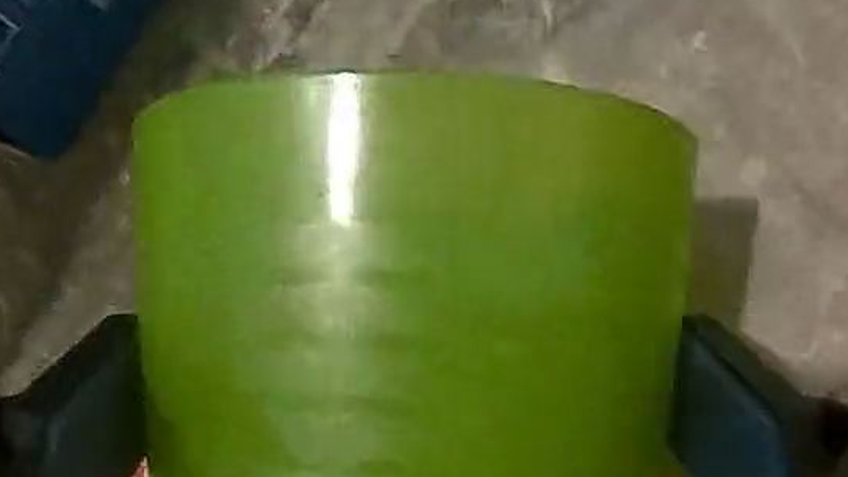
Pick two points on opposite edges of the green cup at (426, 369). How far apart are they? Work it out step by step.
Real span ≈ 6.2 cm
Opposite edges: (141, 369), (675, 369)
Span in the image = 675 − 141 = 534 px
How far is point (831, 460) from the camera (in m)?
0.102
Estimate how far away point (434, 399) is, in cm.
11.7
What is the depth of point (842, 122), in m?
0.177
